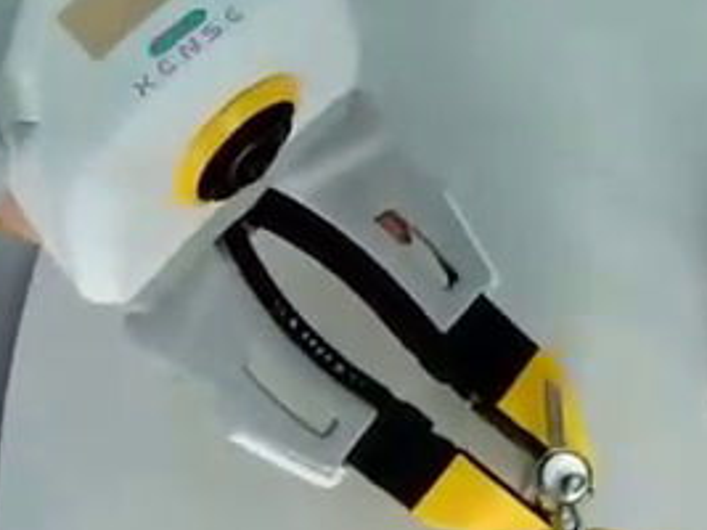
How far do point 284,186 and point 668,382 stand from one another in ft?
0.476

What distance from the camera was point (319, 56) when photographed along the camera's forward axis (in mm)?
88

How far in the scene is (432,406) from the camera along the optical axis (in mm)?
193

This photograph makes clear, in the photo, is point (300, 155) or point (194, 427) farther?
point (194, 427)

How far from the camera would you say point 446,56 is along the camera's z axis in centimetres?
27.9

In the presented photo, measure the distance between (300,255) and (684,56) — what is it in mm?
221

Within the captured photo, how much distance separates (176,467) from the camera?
207 millimetres

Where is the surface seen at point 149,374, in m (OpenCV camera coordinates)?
(-0.092, 0.045, 0.230)

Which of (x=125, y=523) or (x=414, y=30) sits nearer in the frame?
(x=125, y=523)

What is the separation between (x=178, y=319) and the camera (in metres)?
0.130

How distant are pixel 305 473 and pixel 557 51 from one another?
23.9 cm

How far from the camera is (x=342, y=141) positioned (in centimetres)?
14.0

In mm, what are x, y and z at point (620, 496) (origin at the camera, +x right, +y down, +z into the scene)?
(84, 78, 159)

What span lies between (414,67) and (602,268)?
0.483ft

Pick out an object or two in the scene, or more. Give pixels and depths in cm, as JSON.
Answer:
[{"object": "short upright metal pin", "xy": [565, 480], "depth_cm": 11.3}]

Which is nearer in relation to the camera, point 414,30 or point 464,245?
point 464,245

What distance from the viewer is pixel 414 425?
13.5 centimetres

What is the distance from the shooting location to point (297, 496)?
19.0 centimetres
